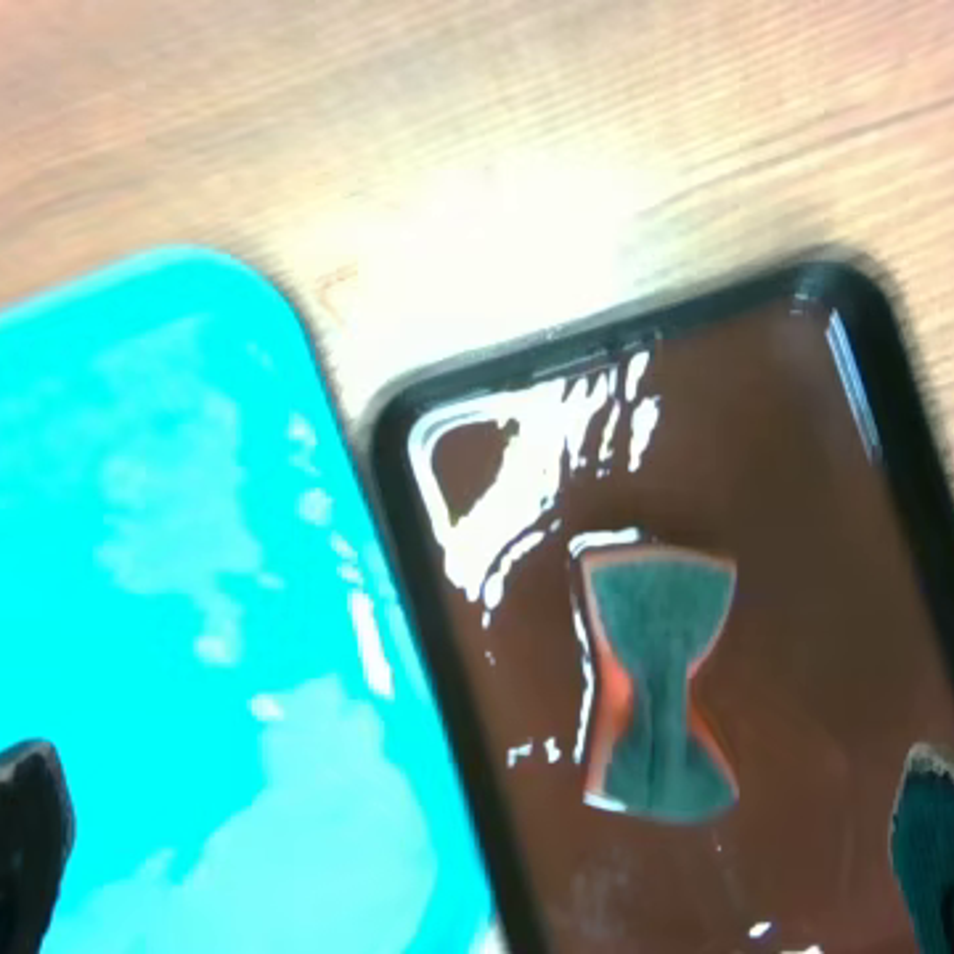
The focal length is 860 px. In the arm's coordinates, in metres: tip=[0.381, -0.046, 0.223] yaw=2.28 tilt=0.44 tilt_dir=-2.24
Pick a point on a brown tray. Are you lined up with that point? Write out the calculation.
Brown tray: at (552, 862)
Spot straight below the gripper: (538, 569)
Offset right in the picture ≈ 0.006 m
Offset up in the picture ≈ -0.110 m
Picture right, in the arm's axes = (cos(yaw), sin(yaw)) = (cos(2.28), sin(2.28)) = (-0.651, 0.759)
Picture up, in the arm's axes = (-sin(yaw), cos(yaw)) = (-0.759, -0.651)
Move = offset right × picture right + offset up × picture up = 0.006 × (-0.651, 0.759) + (-0.110) × (-0.759, -0.651) = (0.080, 0.076) m
New position = tip + move = (0.381, -0.046) + (0.080, 0.076) = (0.461, 0.030) m
Distance to move = √(0.080² + 0.076²) = 0.110 m
Lined up (within 0.02 m)? 0.110 ≥ 0.02, so no
